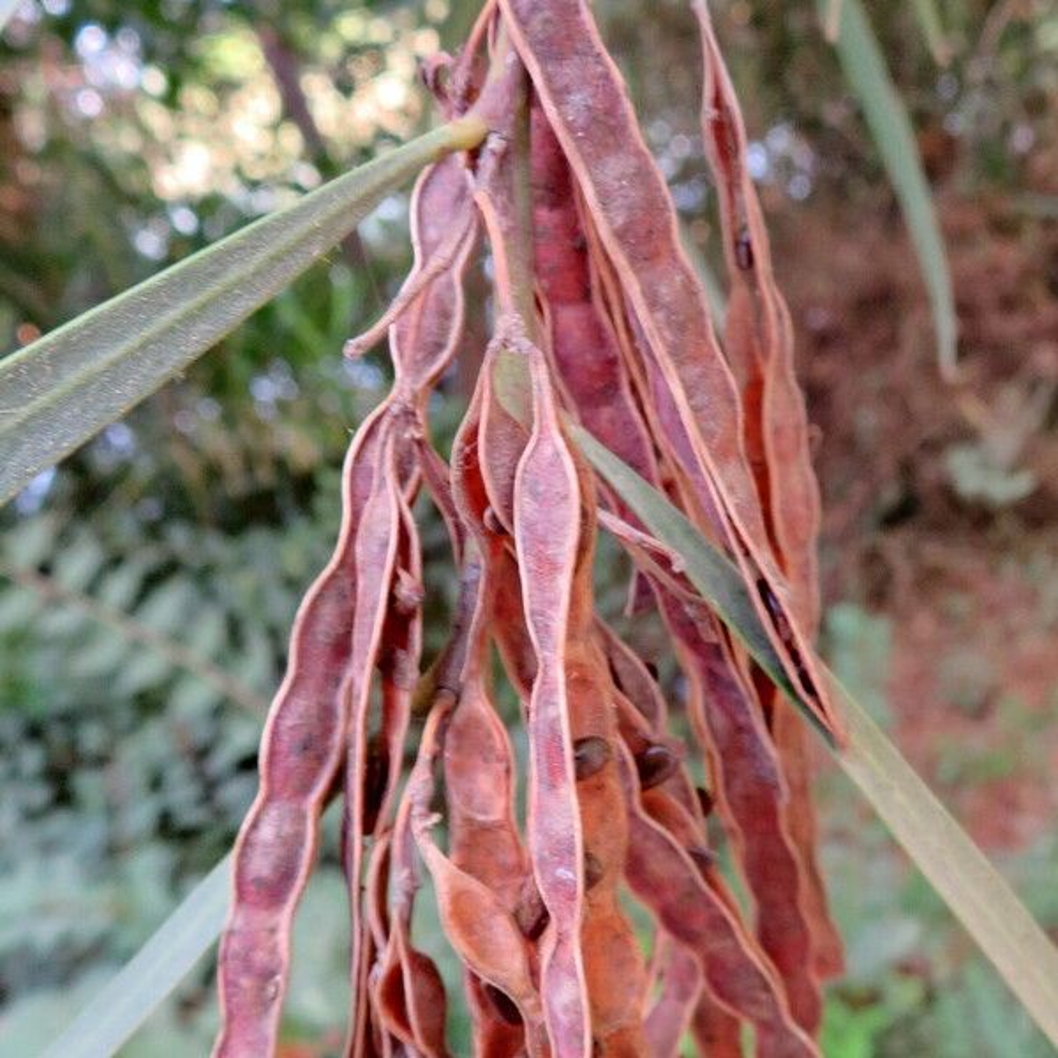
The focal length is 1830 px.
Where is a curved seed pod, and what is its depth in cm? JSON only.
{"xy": [552, 718], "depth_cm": 19.4}
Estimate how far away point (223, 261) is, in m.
0.209
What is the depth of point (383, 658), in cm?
21.8
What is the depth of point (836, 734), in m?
0.210
